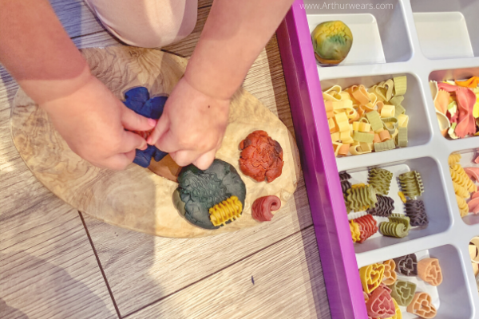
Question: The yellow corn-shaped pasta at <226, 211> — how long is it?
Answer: 3.2 cm

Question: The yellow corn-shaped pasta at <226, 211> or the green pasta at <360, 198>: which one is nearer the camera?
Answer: the yellow corn-shaped pasta

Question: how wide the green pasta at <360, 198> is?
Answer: 2.6 cm

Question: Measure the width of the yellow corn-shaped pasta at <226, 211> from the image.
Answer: 2.0 cm

